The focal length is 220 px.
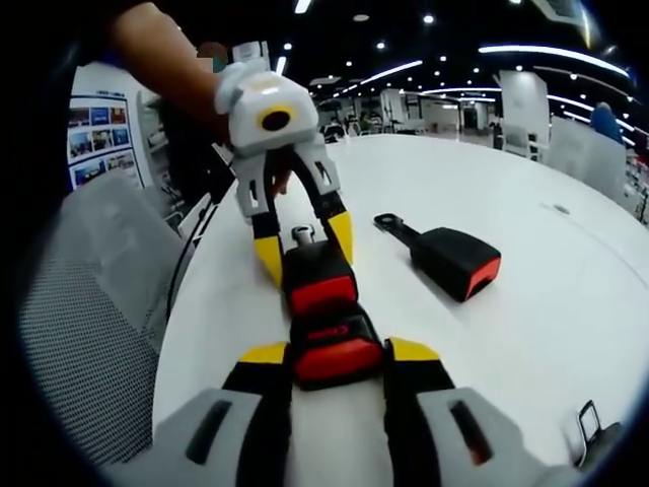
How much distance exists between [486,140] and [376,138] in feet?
15.535

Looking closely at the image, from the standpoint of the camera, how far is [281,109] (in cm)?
13.1

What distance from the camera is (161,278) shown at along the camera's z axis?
206 millimetres

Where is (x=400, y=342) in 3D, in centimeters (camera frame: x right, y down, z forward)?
(3.5, 4.9, 10.1)

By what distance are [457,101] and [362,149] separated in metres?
5.935

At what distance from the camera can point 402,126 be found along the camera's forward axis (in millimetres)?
4962

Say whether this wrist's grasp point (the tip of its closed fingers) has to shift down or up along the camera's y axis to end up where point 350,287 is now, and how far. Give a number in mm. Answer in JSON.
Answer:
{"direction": "up", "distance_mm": 36}

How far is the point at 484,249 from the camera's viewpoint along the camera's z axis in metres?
0.137

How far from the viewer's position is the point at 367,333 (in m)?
0.107

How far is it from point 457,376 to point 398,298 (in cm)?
7.6

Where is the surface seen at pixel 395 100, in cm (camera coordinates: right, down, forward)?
(178.4, -416.1, 478.4)

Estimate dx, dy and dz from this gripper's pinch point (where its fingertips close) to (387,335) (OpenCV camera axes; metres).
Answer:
(0.032, -0.005, 0.004)

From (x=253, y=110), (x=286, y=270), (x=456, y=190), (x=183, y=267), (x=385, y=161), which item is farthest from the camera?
(x=385, y=161)

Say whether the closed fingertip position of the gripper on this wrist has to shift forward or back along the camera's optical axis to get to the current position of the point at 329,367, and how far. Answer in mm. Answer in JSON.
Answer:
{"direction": "back", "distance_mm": 28}

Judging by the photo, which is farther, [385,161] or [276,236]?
[385,161]

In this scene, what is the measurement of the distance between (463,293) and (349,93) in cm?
673.1

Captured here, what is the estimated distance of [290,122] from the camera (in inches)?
5.64

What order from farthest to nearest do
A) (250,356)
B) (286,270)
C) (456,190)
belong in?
(456,190) → (286,270) → (250,356)

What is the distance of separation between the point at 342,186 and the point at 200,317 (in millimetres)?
341

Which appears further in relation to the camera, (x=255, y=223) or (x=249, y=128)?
(x=255, y=223)

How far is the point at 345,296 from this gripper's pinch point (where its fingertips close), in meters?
0.034

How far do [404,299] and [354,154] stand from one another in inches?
27.64

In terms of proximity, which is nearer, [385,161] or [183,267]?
[183,267]

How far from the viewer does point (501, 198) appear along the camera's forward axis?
0.281m

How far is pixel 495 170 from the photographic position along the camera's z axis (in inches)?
16.85

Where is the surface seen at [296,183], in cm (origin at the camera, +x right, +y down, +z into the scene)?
(-8.5, -15.8, 49.1)

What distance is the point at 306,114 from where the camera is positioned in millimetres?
143
